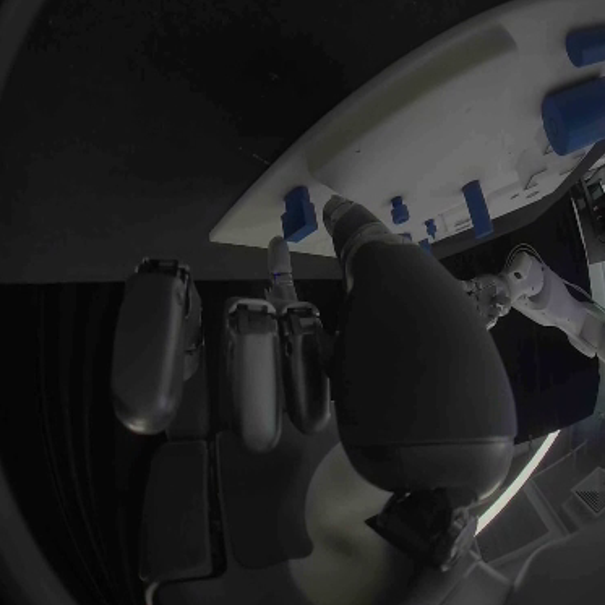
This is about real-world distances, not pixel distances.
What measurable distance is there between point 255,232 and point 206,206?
0.05 m

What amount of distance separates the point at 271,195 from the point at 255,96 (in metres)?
0.06

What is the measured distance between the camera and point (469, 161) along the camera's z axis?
105mm

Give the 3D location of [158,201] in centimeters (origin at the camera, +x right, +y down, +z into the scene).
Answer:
(-9.5, -5.0, 12.0)

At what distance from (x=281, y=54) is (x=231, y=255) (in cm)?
19.2

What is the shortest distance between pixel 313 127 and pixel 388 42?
1.91 inches

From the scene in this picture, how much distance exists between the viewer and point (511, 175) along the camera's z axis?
152 mm

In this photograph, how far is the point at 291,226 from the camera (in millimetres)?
135

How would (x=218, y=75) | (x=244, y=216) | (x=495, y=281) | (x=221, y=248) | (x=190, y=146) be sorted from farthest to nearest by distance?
(x=495, y=281) > (x=221, y=248) > (x=244, y=216) > (x=190, y=146) > (x=218, y=75)

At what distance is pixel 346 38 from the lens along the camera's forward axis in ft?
0.19

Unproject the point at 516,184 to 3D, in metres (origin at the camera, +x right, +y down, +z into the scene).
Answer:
(0.255, -0.109, 0.166)

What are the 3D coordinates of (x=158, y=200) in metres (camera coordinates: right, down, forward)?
(-0.094, -0.050, 0.119)

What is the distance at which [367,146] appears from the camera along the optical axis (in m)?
0.09

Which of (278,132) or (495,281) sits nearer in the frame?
(278,132)

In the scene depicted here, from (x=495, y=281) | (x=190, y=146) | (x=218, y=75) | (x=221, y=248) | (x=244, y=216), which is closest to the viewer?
(x=218, y=75)

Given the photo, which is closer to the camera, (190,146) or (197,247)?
(190,146)

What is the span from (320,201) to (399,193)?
0.192ft

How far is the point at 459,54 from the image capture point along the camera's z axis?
0.164ft

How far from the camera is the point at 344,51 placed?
6.2 centimetres

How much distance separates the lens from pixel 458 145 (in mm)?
91

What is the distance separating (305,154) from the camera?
10.6cm

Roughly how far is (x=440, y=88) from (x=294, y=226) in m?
0.10

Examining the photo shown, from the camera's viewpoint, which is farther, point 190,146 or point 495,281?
point 495,281
